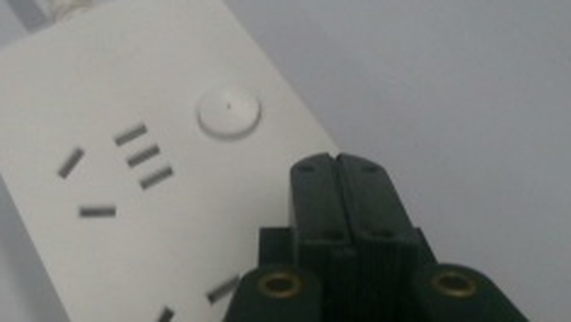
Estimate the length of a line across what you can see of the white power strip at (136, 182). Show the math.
True span: about 6.7 cm
Edge pixels: (28, 234), (301, 104)
Span in the image = sqrt((301 - 28)^2 + (234 - 104)^2) = 302 px
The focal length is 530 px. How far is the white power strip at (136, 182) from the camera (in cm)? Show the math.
Depth = focal length * true span / span in the image = 530 * 6.7 / 302 = 11.8 cm
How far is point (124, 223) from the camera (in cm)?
11.2
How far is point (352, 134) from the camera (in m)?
0.161
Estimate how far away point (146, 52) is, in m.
0.132
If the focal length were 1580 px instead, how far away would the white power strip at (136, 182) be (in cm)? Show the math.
Depth = focal length * true span / span in the image = 1580 * 6.7 / 302 = 35.1 cm
